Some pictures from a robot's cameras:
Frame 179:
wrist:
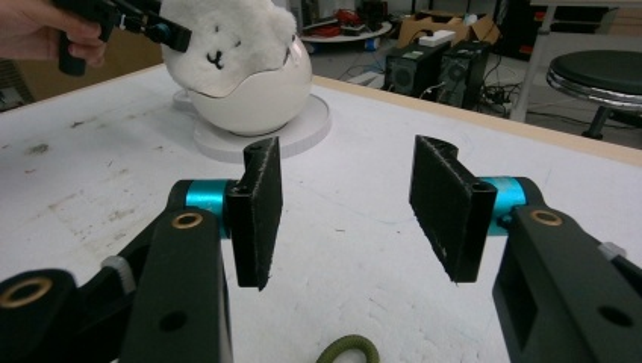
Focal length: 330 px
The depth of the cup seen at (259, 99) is 31.5 centimetres.
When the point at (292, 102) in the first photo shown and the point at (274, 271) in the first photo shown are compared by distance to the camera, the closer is the point at (274, 271) in the first photo shown.
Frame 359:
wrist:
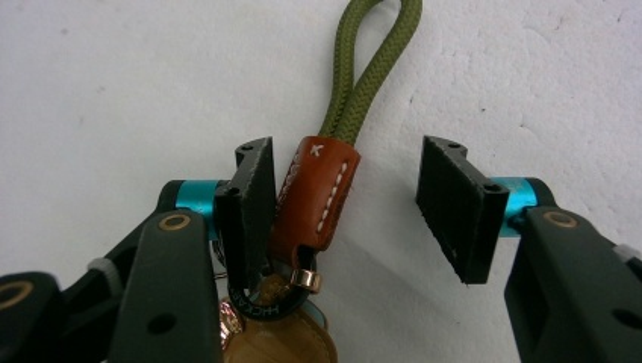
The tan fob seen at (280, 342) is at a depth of 9.8 centimetres.
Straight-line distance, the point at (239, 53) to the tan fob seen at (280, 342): 10.4 centimetres.
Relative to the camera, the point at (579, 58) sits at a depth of 11.4 centimetres.
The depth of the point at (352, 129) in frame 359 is 10.9 centimetres.
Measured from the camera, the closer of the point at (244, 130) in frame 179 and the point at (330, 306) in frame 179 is the point at (330, 306) in frame 179.
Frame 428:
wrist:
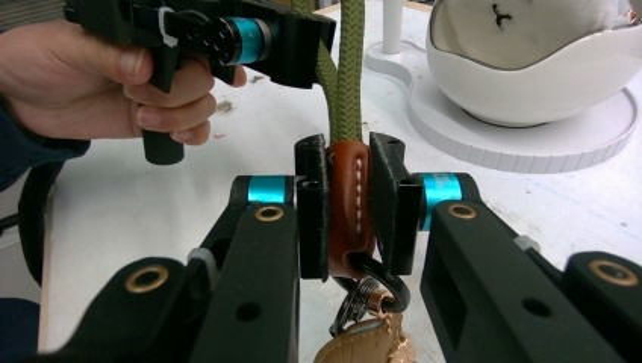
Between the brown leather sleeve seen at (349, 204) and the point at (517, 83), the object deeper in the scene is the point at (517, 83).
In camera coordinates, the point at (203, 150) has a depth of 30.2 centimetres.
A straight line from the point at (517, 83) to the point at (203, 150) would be 25.1 centimetres long.
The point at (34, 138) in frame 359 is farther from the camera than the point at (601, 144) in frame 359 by 2.1 centimetres.
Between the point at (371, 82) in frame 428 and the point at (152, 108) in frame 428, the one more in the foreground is the point at (152, 108) in frame 428.
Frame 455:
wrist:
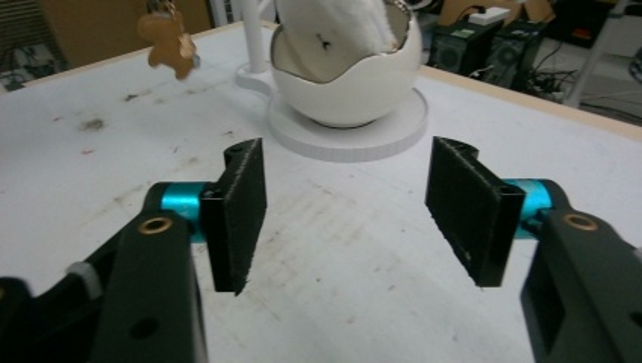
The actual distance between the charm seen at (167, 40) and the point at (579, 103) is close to 193.5 centimetres.
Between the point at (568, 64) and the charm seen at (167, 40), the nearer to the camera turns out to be the charm seen at (167, 40).
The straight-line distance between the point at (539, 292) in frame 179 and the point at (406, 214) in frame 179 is 21.2 centimetres.
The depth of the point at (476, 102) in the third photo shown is 22.5 centimetres.
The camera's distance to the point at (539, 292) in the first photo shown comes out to 6.1 centimetres.
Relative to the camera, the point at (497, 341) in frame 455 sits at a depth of 17.3 centimetres.
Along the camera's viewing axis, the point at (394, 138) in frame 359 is 11.4 centimetres out.
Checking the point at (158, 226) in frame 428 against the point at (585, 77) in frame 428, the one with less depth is the point at (585, 77) in frame 428.
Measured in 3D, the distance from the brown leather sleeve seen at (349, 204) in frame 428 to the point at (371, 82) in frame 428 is 27.5 centimetres.
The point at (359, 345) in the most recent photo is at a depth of 17.4 centimetres.
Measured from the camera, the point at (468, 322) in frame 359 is 9.8 centimetres away.
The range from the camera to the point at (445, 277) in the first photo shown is 21.9 centimetres.
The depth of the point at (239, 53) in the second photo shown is 12.7 centimetres.
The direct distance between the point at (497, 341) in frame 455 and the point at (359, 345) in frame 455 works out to 7.3 centimetres.
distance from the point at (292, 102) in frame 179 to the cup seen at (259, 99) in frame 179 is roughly 3.9 centimetres
